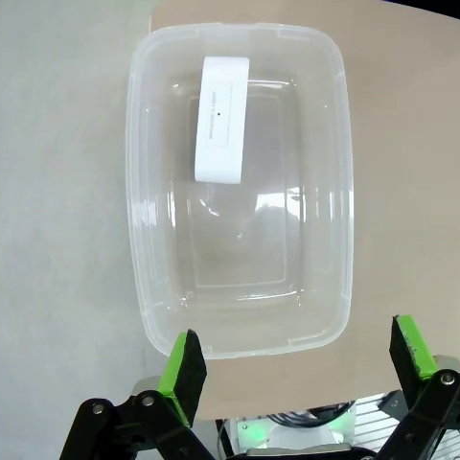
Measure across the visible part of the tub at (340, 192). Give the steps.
Actual span ~ 21.2 cm
Edge pixels: (126, 191), (352, 191)
Apparent span = 352 - 126 = 226 px
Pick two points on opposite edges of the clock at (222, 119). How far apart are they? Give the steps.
Actual span ~ 4.6 cm
Edge pixels: (198, 117), (244, 121)
Apparent span = sqrt((244 - 198)**2 + (121 - 117)**2) = 46 px
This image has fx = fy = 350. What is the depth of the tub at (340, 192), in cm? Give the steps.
Depth = focal length * actual span / apparent span = 350 * 21.2 / 226 = 32.8 cm
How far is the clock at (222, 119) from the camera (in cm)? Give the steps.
Depth = focal length * actual span / apparent span = 350 * 4.6 / 46 = 35.0 cm
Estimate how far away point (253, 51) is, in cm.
33.4
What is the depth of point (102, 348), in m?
0.411
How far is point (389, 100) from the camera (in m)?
0.436
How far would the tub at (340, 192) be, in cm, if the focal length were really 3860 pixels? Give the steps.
Depth = focal length * actual span / apparent span = 3860 * 21.2 / 226 = 362.1 cm
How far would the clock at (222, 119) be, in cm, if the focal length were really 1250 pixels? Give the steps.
Depth = focal length * actual span / apparent span = 1250 * 4.6 / 46 = 125.0 cm
